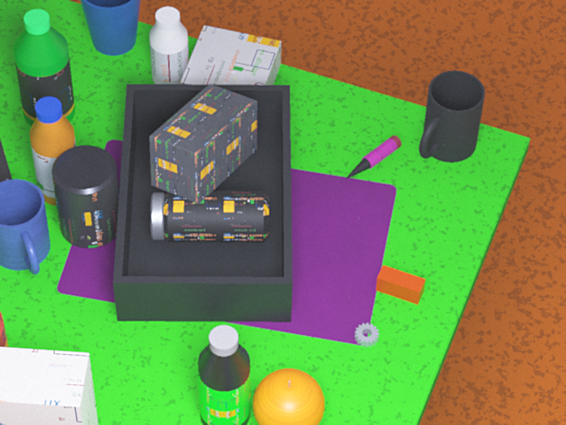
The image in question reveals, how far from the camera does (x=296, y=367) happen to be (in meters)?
1.921

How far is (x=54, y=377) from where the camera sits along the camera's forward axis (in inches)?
67.31

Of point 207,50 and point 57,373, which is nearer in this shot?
point 57,373

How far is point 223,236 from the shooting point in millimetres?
1991

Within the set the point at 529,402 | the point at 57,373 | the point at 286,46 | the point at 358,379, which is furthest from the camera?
the point at 286,46

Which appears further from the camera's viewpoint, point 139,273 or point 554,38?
point 554,38

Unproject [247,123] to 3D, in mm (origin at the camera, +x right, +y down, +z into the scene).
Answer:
(-42, -105, 2019)

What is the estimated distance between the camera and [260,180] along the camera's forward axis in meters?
2.084

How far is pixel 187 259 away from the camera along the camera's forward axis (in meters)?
2.008

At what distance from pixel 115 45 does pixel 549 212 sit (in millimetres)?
1055

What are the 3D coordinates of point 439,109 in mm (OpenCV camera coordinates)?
(189, -124, 2045)

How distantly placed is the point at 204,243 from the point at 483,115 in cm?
119.6

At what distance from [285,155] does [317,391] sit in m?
0.321

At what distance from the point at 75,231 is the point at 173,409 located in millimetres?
254

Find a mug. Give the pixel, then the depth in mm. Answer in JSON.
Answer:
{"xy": [27, 236], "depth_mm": 1938}

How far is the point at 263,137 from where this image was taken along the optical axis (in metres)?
2.127

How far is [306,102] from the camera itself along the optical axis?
2.169 meters

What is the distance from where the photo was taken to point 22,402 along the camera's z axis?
1.692 meters
